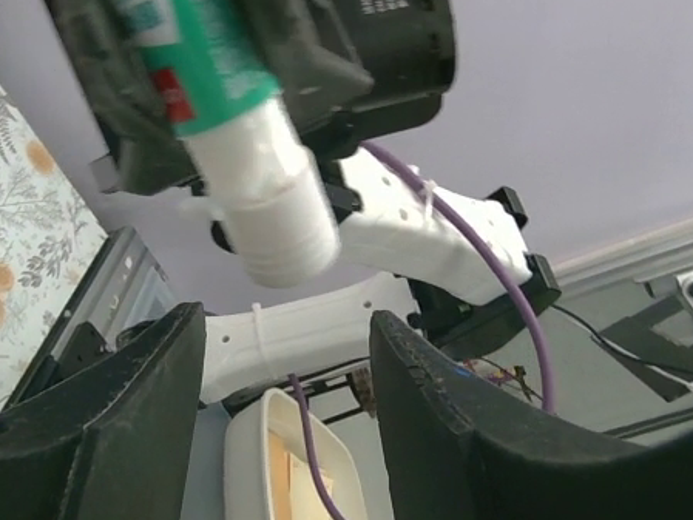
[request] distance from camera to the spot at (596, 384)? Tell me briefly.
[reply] Seen from the camera, the spot at (596, 384) lies at a depth of 129.3 inches.
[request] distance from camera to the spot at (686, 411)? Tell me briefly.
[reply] Seen from the camera, the spot at (686, 411) lies at a depth of 120.9 inches.
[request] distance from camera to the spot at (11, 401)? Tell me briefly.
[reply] Seen from the camera, the spot at (11, 401) lies at a depth of 19.2 inches.
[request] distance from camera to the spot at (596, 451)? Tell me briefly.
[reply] Seen from the camera, the spot at (596, 451) lies at a depth of 2.5 inches.
